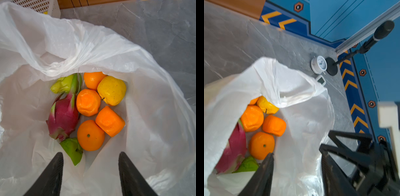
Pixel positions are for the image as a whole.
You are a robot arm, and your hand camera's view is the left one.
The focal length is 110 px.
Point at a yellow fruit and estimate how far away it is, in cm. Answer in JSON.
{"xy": [111, 90], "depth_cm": 27.6}
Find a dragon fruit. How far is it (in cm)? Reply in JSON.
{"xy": [63, 117], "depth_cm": 28.8}
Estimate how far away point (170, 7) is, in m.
0.350
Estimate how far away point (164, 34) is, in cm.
33.4
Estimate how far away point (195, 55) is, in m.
0.294
